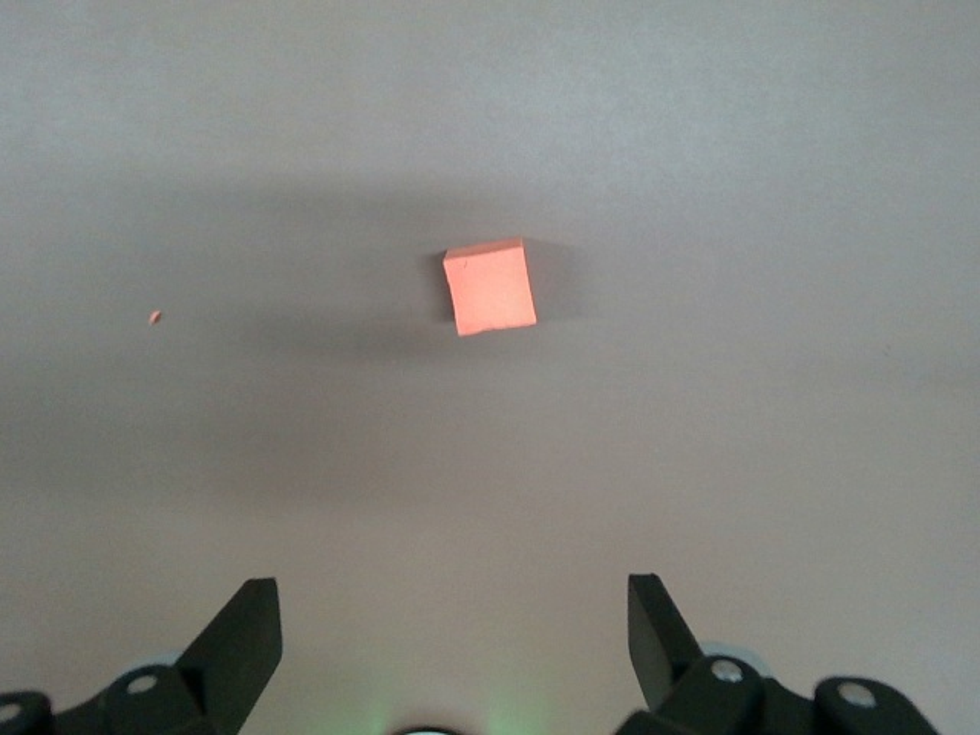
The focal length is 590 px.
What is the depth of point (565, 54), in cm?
44.1
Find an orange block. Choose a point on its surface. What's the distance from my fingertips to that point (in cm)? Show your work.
Where the fingertips would meet: at (454, 585), depth ≈ 16.4 cm
Orange block: at (487, 271), depth ≈ 45.1 cm
Forward = object depth − fingertip depth = 45.1 − 16.4 = 28.7 cm
Right of the fingertips ≈ 0.6 cm
Down from the fingertips ≈ -13.4 cm
Distance = √(forward² + right² + down²) = √(28.7² + 0.6² + (-13.4)²) = 31.7 cm
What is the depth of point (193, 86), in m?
0.456
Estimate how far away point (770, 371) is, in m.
0.521
